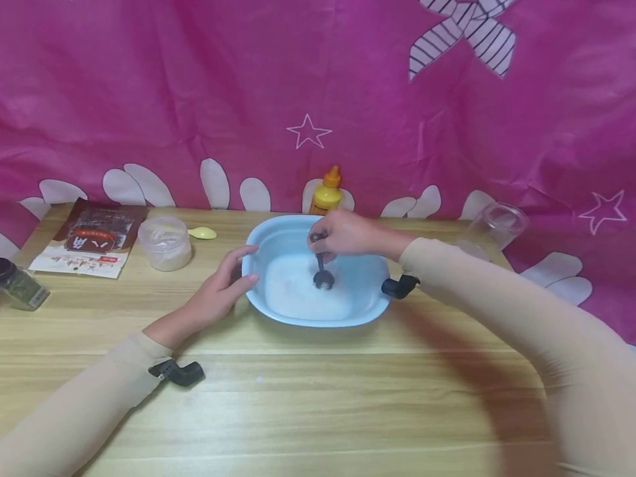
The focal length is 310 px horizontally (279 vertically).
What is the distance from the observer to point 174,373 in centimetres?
41.5

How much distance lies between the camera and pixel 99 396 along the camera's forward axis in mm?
355

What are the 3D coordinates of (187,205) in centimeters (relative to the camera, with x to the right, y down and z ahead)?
(-29.6, -8.3, 67.3)

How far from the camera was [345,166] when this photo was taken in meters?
0.599

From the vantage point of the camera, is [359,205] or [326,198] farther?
[359,205]

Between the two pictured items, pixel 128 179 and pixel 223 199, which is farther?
pixel 223 199

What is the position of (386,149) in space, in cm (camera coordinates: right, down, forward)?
(11.5, -16.7, 53.6)

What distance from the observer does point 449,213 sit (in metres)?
0.768

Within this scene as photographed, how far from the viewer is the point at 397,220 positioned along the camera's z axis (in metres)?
0.782

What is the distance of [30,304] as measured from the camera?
446 mm

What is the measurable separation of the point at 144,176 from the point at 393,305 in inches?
22.00

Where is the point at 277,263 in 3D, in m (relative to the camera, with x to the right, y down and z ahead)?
(-0.082, 0.056, 0.608)

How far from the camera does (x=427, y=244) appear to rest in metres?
0.410

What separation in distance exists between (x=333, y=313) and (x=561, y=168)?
469 mm

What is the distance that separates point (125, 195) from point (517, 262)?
2.828 ft

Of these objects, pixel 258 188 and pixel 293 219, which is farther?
pixel 258 188

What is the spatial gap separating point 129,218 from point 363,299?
1.654 feet

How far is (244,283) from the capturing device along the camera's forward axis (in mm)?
460

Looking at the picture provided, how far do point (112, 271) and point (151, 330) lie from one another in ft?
0.614

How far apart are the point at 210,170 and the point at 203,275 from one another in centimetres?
23.5

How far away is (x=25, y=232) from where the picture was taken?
541 millimetres
